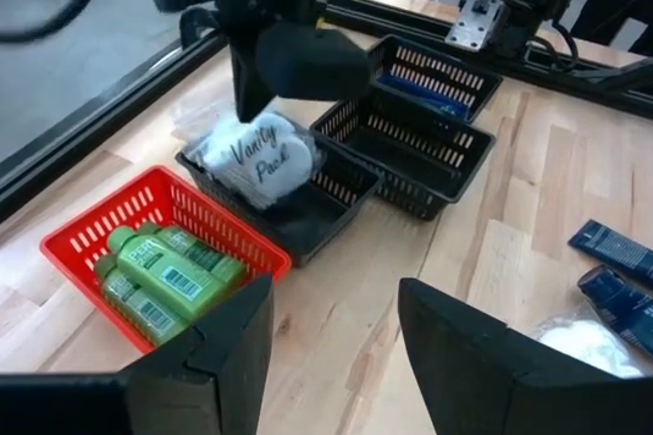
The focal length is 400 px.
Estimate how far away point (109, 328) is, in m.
0.31
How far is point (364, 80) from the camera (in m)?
0.22
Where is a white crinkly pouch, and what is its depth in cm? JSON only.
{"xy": [261, 154], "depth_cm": 34.9}
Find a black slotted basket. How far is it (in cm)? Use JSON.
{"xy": [322, 214], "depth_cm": 38.5}
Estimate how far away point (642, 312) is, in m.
0.31
